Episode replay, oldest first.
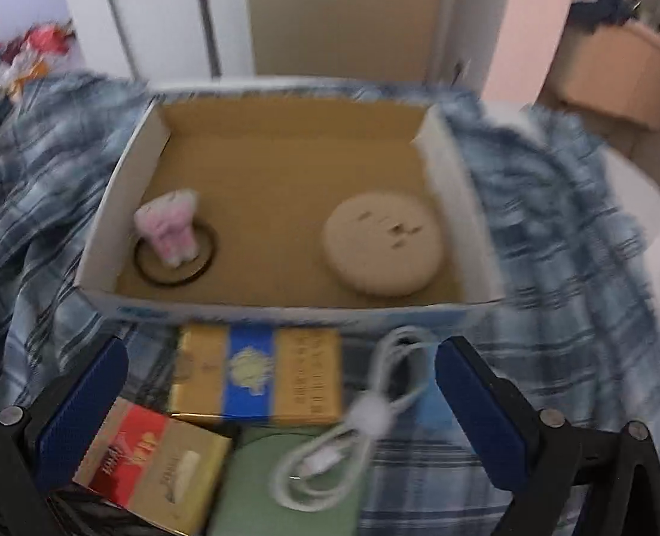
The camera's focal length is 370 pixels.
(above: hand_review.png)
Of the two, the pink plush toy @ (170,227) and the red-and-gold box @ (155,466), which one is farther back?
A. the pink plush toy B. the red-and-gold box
A
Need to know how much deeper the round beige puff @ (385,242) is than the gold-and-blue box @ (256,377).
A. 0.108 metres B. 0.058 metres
B
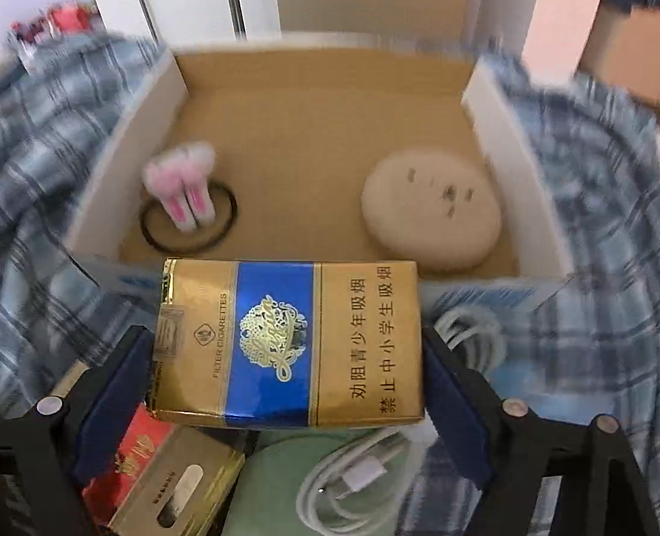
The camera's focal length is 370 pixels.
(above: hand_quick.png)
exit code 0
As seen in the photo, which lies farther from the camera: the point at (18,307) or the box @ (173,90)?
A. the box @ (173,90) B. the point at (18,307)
A
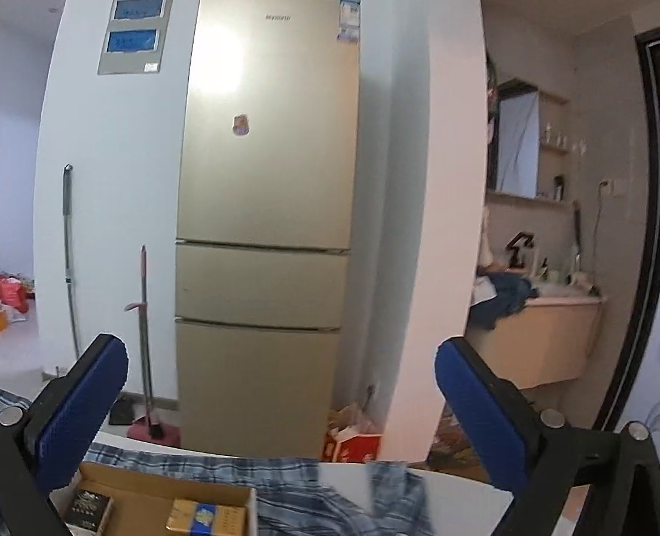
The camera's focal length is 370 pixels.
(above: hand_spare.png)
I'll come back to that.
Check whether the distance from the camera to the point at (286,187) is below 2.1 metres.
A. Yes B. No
A
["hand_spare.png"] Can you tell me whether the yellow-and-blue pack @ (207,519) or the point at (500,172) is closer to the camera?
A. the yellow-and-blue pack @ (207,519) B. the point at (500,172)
A
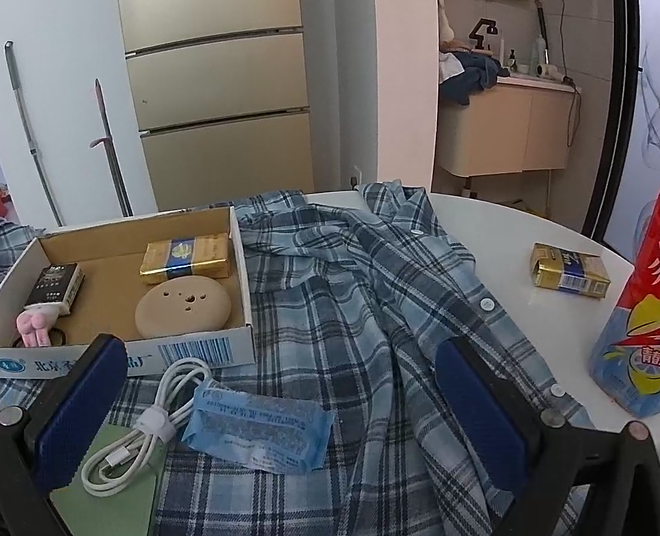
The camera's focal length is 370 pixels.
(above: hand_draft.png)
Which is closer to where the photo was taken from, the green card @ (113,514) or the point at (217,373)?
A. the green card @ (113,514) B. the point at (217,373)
A
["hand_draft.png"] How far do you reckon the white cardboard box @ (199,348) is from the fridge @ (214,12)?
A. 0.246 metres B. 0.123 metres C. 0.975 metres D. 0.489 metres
C
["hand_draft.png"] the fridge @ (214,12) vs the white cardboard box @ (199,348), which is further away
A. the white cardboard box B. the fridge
B
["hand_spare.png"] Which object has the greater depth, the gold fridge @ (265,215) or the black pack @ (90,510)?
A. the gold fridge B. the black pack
A
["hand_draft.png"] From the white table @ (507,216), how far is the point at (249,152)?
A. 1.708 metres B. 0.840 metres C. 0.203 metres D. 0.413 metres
B
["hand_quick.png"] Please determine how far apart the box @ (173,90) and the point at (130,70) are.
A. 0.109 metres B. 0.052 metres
A
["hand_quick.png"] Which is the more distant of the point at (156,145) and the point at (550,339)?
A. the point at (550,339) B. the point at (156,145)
B
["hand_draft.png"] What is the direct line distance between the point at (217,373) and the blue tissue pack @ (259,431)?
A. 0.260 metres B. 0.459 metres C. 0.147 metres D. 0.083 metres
D
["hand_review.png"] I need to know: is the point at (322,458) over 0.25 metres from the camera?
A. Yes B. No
B
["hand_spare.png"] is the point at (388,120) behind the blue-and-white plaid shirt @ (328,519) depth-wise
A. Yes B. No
A
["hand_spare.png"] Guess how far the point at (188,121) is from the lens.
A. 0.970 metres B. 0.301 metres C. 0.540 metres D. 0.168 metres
A
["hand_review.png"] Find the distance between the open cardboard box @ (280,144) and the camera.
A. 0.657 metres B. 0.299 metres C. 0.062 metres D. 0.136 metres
B
